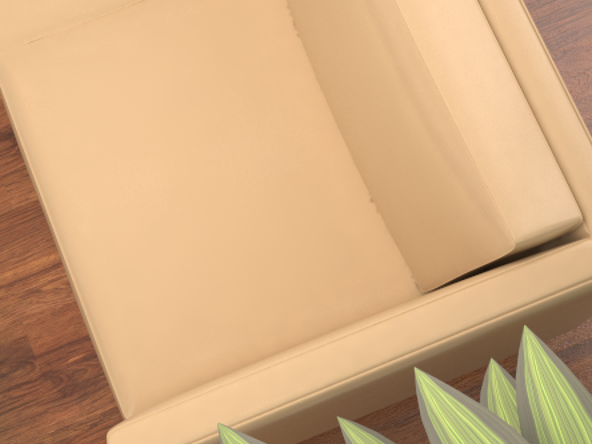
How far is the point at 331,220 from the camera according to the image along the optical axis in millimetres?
2188

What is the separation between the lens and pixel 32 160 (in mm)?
2218

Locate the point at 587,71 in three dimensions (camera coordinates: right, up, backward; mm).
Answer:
(659, 341, -2701)

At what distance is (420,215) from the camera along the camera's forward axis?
198 centimetres

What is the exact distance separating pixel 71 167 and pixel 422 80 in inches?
28.7

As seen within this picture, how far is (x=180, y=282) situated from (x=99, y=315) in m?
0.16

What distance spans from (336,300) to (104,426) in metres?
0.66

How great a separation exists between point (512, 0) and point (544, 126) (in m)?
0.21

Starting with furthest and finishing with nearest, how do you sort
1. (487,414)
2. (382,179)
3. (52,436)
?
(52,436) > (382,179) > (487,414)

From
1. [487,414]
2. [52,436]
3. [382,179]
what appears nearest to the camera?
[487,414]

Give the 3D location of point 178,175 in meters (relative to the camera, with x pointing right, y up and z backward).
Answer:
(-0.22, 0.09, -2.19)

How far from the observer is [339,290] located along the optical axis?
216 centimetres

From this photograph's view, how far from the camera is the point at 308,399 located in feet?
5.66

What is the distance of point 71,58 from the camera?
2.26 metres

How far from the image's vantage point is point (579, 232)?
1.80 m

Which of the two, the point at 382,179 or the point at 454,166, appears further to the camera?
the point at 382,179

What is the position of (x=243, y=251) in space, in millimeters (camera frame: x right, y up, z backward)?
(-98, -54, -2161)

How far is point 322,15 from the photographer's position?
6.78ft

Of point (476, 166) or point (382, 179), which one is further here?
point (382, 179)

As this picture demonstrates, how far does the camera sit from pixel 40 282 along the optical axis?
2.57m

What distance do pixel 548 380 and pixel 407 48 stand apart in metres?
1.13

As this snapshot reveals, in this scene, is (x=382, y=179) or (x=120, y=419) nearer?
(x=382, y=179)

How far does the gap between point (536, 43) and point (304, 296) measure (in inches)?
24.5
